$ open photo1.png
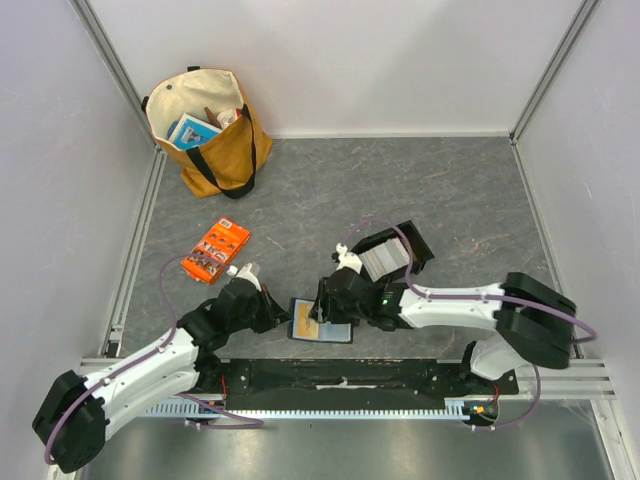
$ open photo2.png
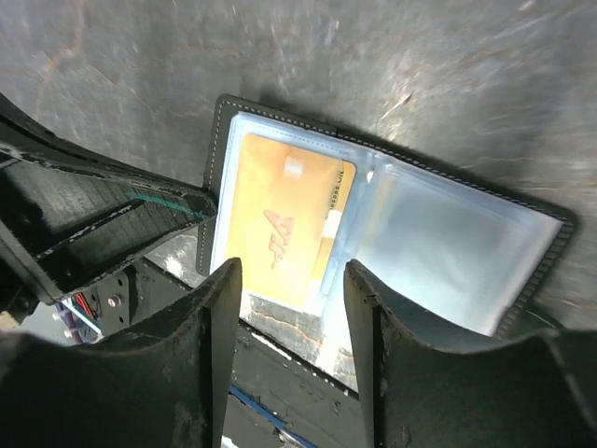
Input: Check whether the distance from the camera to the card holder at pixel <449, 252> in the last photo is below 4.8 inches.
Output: No.
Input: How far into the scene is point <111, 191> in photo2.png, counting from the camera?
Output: Depth: 6.6 inches.
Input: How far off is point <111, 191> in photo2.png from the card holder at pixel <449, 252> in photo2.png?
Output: About 6.1 inches apart.
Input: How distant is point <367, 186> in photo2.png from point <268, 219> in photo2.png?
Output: Around 2.1 inches.
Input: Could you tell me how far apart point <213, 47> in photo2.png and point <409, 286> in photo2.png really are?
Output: I'd say 6.3 inches.
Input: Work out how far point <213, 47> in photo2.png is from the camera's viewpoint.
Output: Maybe 7.6 inches.
